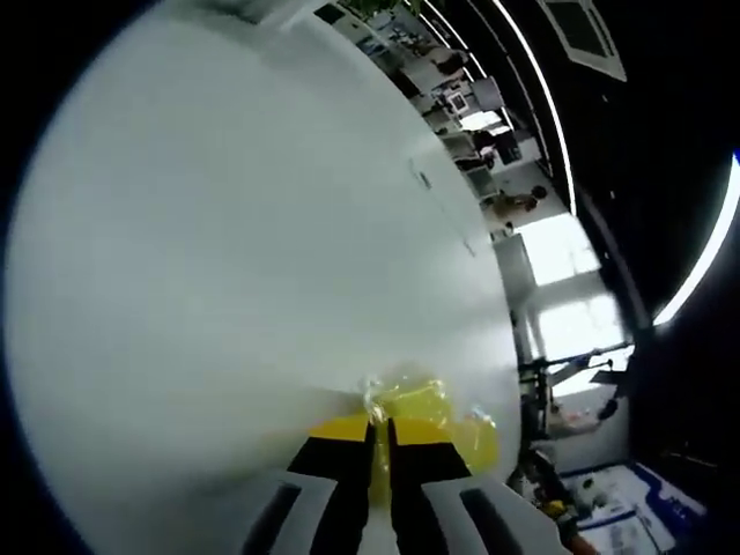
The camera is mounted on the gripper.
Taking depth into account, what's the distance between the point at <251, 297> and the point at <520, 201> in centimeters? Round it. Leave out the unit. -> 352
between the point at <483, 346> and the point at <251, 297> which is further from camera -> point at <483, 346>
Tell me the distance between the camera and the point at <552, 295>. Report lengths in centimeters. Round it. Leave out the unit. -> 387
